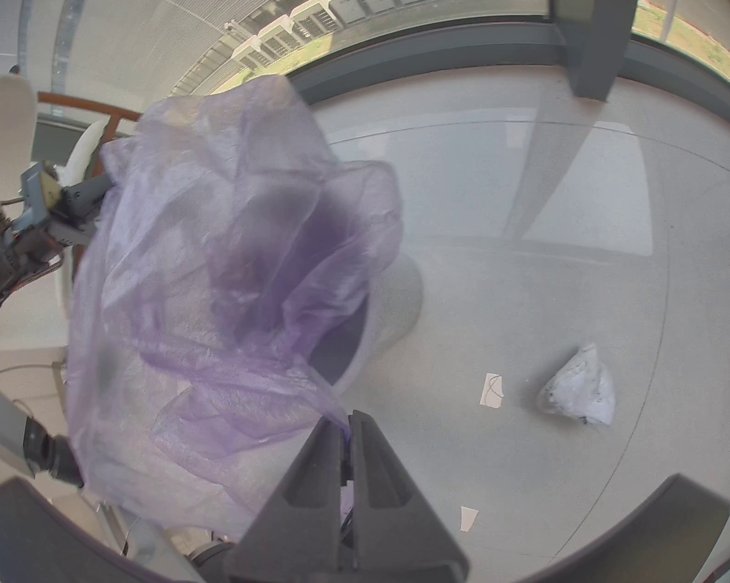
Operator: What's the camera's distance to the spot at pixel (537, 143)? Use a full sentence.
Robot: The camera is separated from the spot at pixel (537, 143) by 11.3 inches.
Operator: How far into the scene is the spot at pixel (466, 86), counting from the camera? Use a full sentence.
Robot: From where the picture was taken, the spot at pixel (466, 86) is about 12.9 inches away.
Operator: Estimate the distance from the camera to the spot at pixel (516, 282). Use a full sentence.
Robot: Seen from the camera, the spot at pixel (516, 282) lies at a depth of 12.3 inches.
